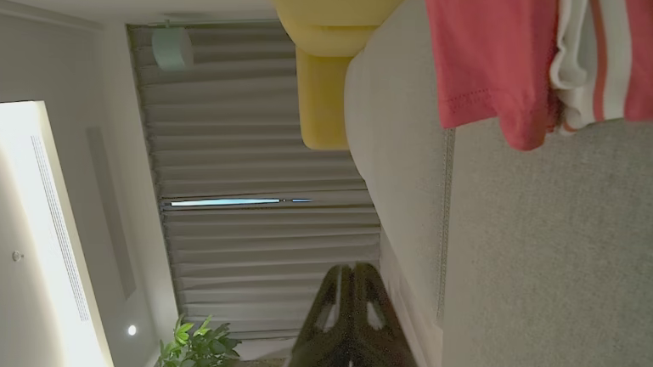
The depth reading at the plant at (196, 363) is 3.24 m.
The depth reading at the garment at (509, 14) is 0.18 m.
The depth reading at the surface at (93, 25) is 3.43 m.
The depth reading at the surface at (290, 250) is 3.99 m.
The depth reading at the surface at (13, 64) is 2.64 m.
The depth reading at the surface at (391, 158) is 0.80 m.
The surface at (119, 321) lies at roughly 3.54 m from the camera.
